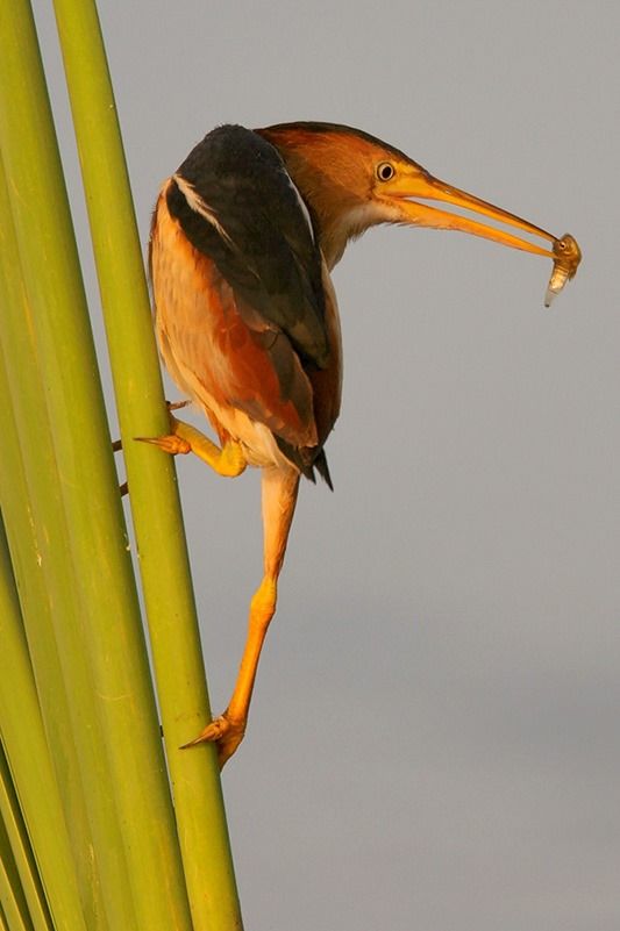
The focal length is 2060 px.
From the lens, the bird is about 57 cm away.
